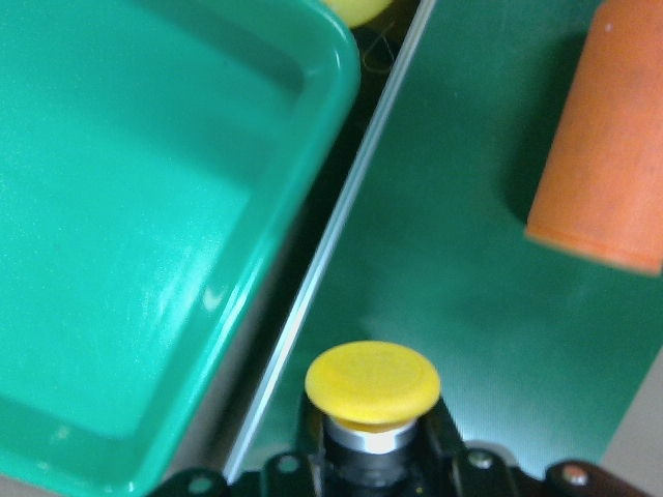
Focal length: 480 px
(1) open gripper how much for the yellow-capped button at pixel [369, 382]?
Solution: 40 millimeters
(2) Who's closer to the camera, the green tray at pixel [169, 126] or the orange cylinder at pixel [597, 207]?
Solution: the orange cylinder
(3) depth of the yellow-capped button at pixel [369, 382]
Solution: 143 millimeters
